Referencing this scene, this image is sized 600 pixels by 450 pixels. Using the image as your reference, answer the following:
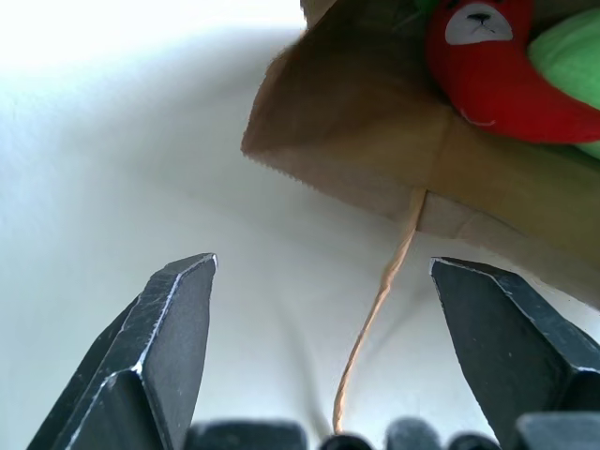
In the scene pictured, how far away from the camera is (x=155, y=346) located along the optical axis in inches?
2.40

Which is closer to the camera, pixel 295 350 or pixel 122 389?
pixel 122 389

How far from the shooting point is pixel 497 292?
74 mm

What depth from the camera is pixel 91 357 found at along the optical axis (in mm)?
59

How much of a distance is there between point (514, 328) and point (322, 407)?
0.286 ft

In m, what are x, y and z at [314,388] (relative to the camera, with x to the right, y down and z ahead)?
(0.007, 0.061, 0.138)

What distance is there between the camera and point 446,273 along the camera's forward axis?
9.9 centimetres

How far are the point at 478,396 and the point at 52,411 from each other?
82mm

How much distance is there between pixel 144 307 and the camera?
67 millimetres

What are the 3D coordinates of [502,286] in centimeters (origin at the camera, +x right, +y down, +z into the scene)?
(4.1, 1.2, 7.3)

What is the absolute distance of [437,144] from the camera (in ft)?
0.480

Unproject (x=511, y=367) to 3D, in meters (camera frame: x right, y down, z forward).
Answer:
(0.041, 0.027, 0.070)

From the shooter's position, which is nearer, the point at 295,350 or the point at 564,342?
the point at 564,342

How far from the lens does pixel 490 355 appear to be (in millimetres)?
75

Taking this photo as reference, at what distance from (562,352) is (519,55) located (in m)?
0.144

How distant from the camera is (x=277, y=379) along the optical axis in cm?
14.0

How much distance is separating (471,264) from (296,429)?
0.190 ft

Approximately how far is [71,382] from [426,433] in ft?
0.183

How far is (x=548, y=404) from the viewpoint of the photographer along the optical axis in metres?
0.062

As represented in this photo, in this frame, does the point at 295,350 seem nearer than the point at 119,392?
No

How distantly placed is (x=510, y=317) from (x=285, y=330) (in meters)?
0.095
